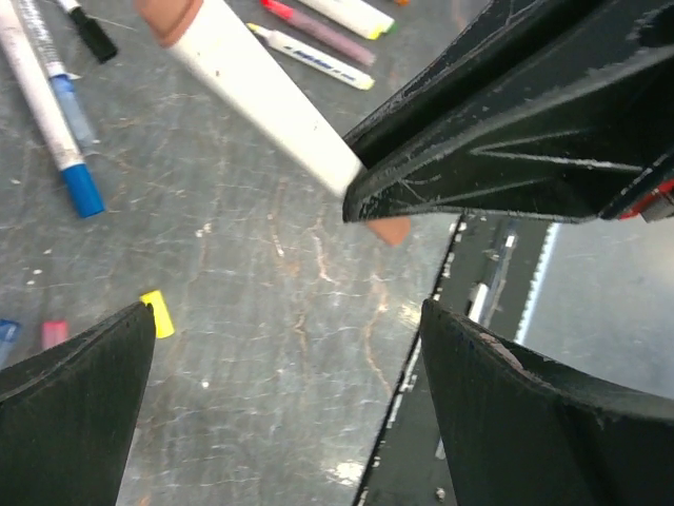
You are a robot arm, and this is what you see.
fingertip plane to the pink pen at (329, 37): 286 mm
estimated depth of the slim white pen at (19, 52): 263 mm
the pink pen at (329, 37) lateral offset from jaws: 34 mm right
